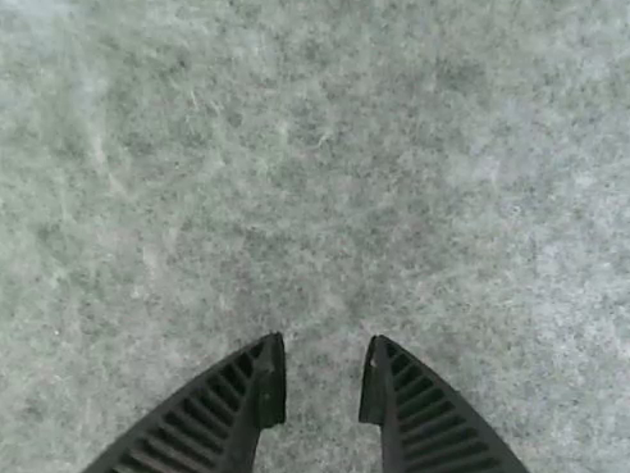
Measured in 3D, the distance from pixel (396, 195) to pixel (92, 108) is 7.3 centimetres.
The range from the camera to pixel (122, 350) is 13.0 centimetres.
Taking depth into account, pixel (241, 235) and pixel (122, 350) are 3.7 centimetres apart.
